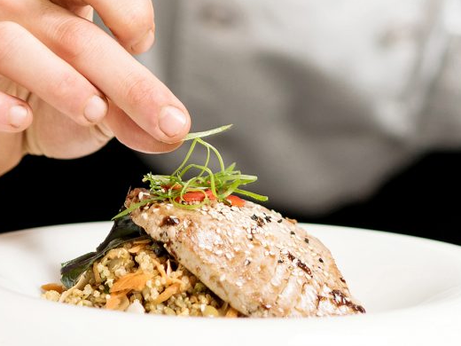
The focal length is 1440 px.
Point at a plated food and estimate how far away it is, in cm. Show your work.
Pixel: (206, 251)
Endpoints: (63, 264), (336, 264)
Size in pixels = 336 - 63 = 273 px
Physical size ≈ 11.3 cm
Depth = focal length · physical size / size in pixels = 1440 · 11.3 / 273 = 59.6 cm
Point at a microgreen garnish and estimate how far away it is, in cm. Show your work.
Pixel: (197, 180)
Endpoints: (113, 217), (256, 176)
Size in pixels = √((256 - 113)² + (217 - 176)²) = 149 px
Physical size ≈ 6.6 cm
Depth = focal length · physical size / size in pixels = 1440 · 6.6 / 149 = 63.8 cm
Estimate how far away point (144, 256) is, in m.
0.605
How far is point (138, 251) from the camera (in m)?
0.609
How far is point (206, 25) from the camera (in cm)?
94.5
